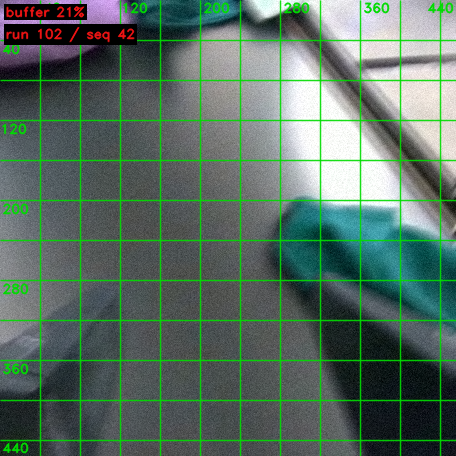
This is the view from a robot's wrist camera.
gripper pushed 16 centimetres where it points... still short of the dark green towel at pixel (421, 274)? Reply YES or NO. YES
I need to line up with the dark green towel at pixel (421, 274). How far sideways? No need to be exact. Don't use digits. eighteen centimetres right
